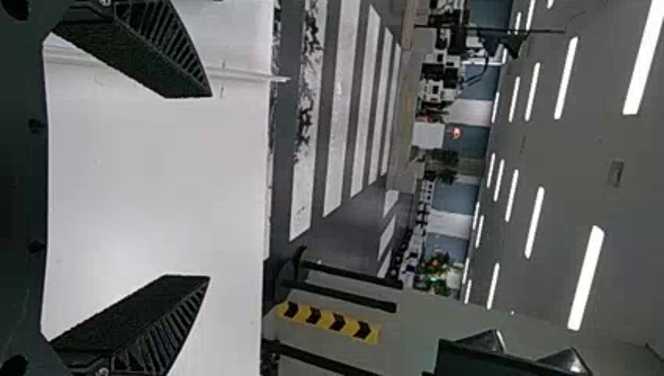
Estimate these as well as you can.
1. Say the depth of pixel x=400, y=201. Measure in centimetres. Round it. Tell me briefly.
Measured from the camera, pixel x=400, y=201 is 926 centimetres away.
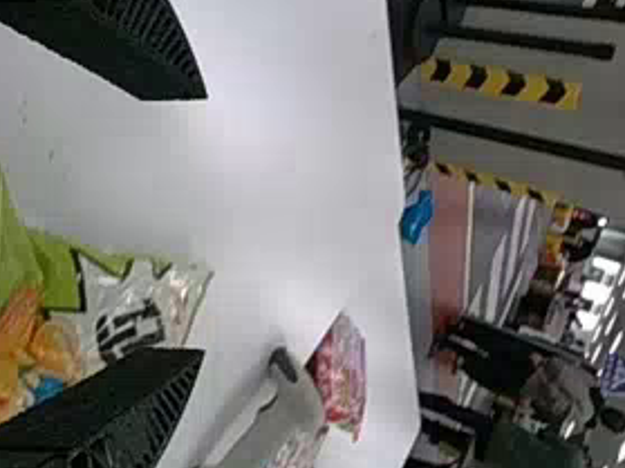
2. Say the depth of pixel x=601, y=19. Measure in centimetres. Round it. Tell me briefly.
Measured from the camera, pixel x=601, y=19 is 214 centimetres away.
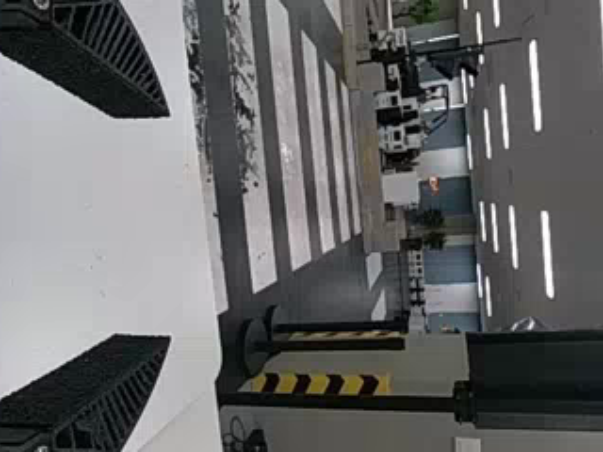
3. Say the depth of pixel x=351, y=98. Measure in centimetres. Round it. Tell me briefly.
Measured from the camera, pixel x=351, y=98 is 646 centimetres away.
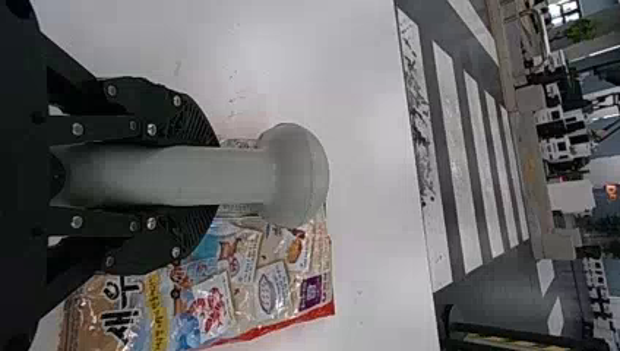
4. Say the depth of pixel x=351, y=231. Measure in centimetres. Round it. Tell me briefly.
Measured from the camera, pixel x=351, y=231 is 41 centimetres away.
